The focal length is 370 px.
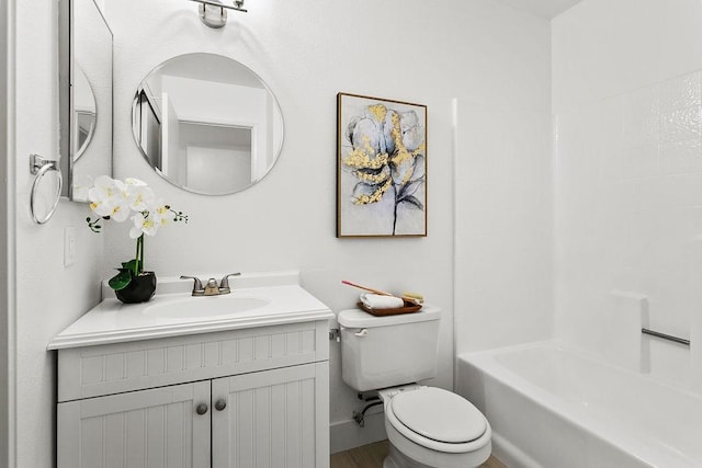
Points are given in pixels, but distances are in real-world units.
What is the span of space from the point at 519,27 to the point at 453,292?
5.49 feet

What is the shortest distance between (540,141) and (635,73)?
552mm

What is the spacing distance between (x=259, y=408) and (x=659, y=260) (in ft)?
6.44

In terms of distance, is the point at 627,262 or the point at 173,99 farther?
the point at 627,262

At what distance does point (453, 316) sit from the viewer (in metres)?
2.10

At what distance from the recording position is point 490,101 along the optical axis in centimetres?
220

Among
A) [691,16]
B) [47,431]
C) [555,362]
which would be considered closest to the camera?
[47,431]

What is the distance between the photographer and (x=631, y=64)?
1927 millimetres

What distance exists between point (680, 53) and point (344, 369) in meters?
2.18

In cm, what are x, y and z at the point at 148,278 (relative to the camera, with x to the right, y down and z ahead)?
(-76, 17, 137)

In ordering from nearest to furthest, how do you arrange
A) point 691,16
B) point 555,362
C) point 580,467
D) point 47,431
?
point 47,431 → point 580,467 → point 691,16 → point 555,362

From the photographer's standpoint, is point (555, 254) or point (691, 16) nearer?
point (691, 16)

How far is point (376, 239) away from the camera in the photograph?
192cm

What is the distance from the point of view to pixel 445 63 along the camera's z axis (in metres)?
2.08

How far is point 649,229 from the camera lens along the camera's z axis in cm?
184

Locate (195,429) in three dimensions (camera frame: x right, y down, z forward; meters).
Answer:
(-0.48, 0.60, 1.12)

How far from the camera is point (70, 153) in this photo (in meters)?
1.07

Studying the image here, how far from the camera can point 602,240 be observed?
2.06 meters

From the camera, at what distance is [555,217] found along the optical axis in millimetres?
2338

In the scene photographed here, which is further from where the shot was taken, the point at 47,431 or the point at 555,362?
the point at 555,362

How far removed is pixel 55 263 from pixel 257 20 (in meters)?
1.29

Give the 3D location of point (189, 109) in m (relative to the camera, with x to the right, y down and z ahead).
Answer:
(-0.69, -0.53, 1.57)

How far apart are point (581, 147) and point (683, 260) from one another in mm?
803
